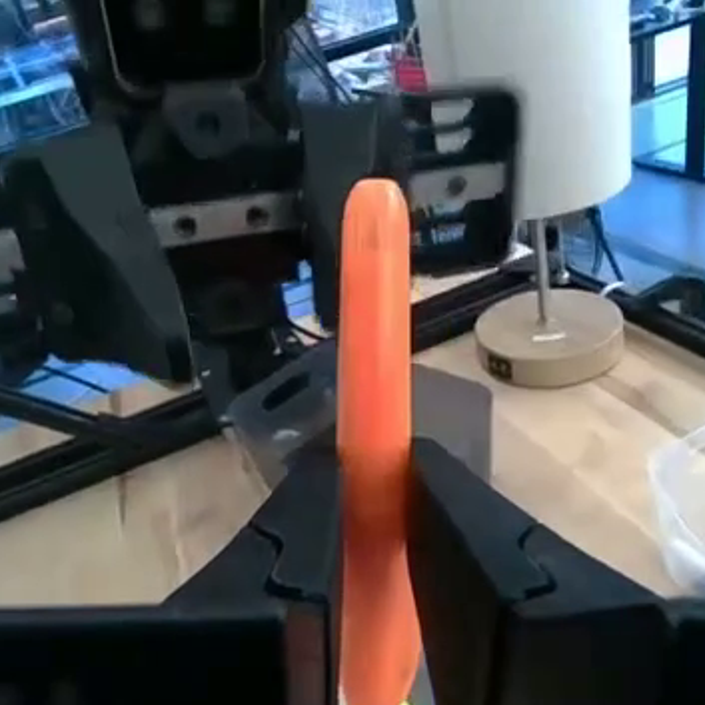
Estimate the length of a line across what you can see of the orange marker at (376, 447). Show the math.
Real size: about 1.1 cm
Edges: (338, 447), (408, 447)
Size in the image = 408 - 338 = 70 px
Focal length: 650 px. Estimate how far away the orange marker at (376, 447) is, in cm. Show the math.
Depth = focal length * real size / size in the image = 650 * 1.1 / 70 = 10.2 cm
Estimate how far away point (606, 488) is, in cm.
48.9
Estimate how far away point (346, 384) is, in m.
0.10
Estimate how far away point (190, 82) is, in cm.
18.2
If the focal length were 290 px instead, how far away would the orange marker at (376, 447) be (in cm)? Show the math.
Depth = focal length * real size / size in the image = 290 * 1.1 / 70 = 4.6 cm
